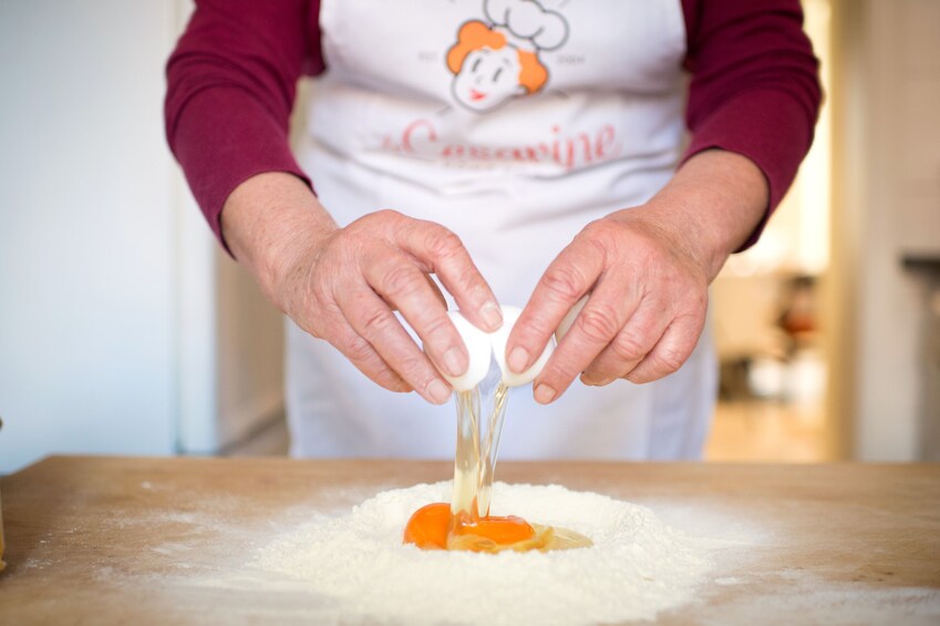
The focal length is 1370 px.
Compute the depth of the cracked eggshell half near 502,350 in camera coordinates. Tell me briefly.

About 0.69 m.

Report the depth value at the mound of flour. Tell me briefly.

Close to 0.64 m.

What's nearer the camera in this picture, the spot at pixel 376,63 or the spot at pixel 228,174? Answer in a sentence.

The closer one is the spot at pixel 228,174.

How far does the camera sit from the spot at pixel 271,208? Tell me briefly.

About 0.77 m.

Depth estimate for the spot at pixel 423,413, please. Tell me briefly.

1.01 m from the camera.

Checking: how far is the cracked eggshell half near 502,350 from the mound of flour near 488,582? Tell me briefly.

Estimated: 0.12 m.

